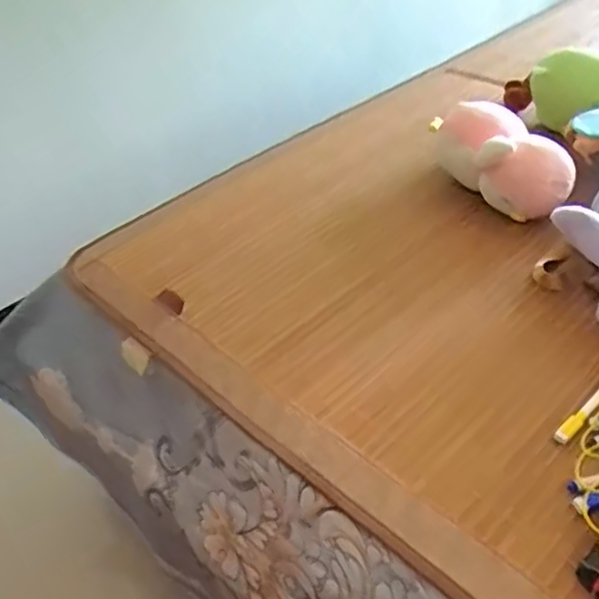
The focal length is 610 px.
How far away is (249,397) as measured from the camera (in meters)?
0.640

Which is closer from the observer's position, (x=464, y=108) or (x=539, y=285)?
(x=539, y=285)

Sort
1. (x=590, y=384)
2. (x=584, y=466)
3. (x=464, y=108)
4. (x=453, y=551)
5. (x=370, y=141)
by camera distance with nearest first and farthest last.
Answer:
1. (x=453, y=551)
2. (x=584, y=466)
3. (x=590, y=384)
4. (x=464, y=108)
5. (x=370, y=141)

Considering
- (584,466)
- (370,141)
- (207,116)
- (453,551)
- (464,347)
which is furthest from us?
(207,116)

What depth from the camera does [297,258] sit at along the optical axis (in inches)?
32.16

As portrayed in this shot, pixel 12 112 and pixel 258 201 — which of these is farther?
pixel 258 201

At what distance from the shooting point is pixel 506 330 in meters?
0.695

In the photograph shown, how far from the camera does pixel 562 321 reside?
0.694 meters

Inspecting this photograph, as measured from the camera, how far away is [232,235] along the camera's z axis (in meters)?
0.863

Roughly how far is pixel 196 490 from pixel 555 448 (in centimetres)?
36.9

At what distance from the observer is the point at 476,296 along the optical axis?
2.452 ft

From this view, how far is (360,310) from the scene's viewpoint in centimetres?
73.3

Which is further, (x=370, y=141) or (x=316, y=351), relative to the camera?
(x=370, y=141)

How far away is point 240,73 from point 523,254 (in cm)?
72.8

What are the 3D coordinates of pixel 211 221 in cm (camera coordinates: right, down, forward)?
(-12.7, -11.1, 87.9)

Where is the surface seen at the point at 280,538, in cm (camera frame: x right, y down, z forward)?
(-1.8, 23.4, 60.3)

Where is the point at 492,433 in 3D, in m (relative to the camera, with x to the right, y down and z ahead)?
(0.184, 0.128, 0.587)

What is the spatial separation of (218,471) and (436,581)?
262 millimetres

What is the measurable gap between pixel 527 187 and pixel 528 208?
3.4 cm

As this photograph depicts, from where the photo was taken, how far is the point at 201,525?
2.192 ft

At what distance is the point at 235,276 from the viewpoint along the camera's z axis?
0.802 m

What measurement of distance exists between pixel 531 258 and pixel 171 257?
475 mm

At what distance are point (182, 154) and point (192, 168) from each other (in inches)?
3.17
